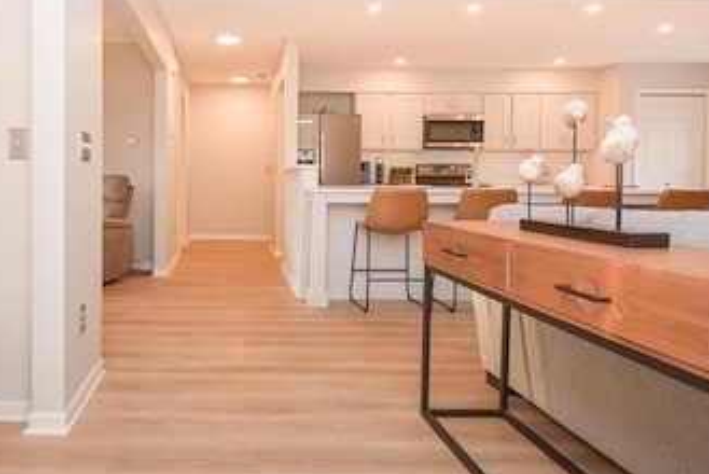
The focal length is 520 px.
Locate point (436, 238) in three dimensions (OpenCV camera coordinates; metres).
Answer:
(0.28, -0.01, 2.21)

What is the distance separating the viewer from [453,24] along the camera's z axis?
16.4 ft

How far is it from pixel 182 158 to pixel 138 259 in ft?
5.22

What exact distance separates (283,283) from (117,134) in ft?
8.09

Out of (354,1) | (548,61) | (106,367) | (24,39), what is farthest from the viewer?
(548,61)

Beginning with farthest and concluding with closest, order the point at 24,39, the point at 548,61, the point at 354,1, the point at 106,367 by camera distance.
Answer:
the point at 548,61, the point at 354,1, the point at 106,367, the point at 24,39

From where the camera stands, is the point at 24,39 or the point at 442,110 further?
the point at 442,110

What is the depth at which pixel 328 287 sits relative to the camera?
14.7ft

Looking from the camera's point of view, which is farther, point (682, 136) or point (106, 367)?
point (682, 136)

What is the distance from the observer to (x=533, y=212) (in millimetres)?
2462

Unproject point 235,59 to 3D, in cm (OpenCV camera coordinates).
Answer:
(-143, -212, 587)

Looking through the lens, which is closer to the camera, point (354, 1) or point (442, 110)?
point (354, 1)

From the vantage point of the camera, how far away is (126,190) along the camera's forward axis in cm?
491

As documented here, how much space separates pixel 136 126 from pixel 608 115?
5.74 meters

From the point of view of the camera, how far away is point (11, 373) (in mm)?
1916

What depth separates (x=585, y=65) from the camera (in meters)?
7.24

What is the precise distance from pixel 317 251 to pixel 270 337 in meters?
1.09

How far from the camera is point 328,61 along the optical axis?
639 centimetres

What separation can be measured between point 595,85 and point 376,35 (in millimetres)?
3538

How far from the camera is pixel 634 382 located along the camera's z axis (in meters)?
1.89

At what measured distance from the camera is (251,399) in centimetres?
235

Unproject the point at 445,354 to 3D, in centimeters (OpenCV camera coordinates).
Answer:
(45, 65, 324)

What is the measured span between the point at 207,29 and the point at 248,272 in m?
2.46
